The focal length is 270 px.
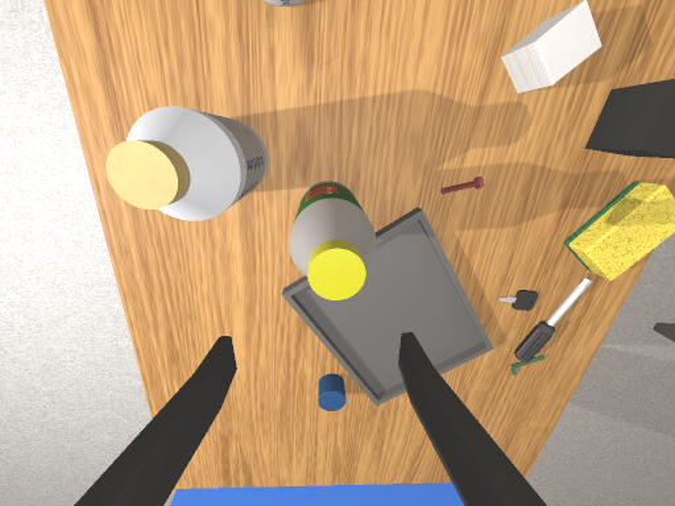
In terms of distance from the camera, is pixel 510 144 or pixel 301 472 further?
pixel 301 472

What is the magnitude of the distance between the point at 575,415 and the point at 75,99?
211.6cm

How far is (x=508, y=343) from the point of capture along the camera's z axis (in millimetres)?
348

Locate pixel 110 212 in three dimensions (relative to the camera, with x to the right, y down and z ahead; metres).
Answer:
(-0.214, -0.038, 0.256)

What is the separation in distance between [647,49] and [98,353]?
1.601m

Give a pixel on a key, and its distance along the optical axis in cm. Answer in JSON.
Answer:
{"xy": [522, 299], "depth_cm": 31.9}

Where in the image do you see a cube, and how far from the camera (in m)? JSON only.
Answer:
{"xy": [637, 121], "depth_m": 0.219}

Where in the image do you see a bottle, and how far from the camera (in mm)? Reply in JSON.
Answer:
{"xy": [335, 227], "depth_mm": 156}

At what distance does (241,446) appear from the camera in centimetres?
39.3

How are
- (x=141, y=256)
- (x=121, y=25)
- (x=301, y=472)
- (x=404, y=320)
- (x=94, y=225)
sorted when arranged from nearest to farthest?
(x=121, y=25)
(x=141, y=256)
(x=404, y=320)
(x=301, y=472)
(x=94, y=225)

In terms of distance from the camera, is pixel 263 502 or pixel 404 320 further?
pixel 263 502

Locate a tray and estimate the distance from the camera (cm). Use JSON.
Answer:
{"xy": [394, 306], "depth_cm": 31.2}

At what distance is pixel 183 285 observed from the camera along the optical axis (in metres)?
0.290

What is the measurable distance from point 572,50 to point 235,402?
485 mm

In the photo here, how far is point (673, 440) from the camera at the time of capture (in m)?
1.554

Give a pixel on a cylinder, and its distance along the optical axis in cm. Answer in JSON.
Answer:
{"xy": [331, 393], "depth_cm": 32.6}

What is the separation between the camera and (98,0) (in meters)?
0.198

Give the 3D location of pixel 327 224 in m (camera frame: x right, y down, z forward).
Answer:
(-0.006, -0.016, 0.157)

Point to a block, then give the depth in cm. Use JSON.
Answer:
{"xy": [553, 49], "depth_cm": 19.2}

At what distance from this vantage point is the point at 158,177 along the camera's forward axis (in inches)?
4.80

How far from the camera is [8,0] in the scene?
0.673 metres

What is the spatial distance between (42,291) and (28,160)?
1.530 feet

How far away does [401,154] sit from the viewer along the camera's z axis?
0.252 metres
